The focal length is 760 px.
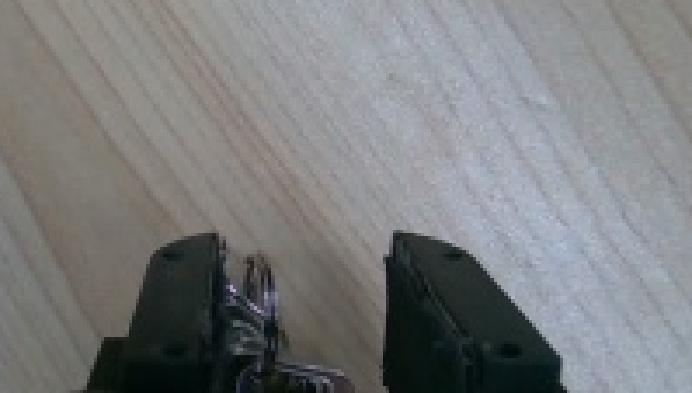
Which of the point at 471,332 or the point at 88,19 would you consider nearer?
the point at 471,332

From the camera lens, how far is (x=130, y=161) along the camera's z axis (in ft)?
0.433

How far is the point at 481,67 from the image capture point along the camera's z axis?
0.138 m

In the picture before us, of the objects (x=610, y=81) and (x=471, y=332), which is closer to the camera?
(x=471, y=332)

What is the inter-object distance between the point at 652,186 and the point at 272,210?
6.5cm

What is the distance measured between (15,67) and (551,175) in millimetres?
97

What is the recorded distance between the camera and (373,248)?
134mm

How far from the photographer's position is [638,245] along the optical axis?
0.449 ft

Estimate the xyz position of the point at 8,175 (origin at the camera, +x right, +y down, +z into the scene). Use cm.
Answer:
(-6.1, -0.4, 13.0)

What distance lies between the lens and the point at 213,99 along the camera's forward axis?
134 millimetres

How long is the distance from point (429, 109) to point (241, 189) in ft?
0.117

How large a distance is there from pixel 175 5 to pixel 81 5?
0.056ft

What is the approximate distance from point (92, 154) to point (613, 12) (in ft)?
0.309

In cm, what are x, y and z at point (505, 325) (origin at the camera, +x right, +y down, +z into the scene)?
(1.6, 1.3, 7.9)

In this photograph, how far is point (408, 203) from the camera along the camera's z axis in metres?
0.135

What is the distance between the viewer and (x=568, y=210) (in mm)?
136

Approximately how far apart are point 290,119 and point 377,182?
0.062ft

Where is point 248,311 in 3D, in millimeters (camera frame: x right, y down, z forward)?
(-17, 19, 125)

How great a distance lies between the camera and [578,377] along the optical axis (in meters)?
0.134

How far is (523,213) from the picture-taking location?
0.136 m

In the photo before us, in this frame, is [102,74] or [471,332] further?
[102,74]
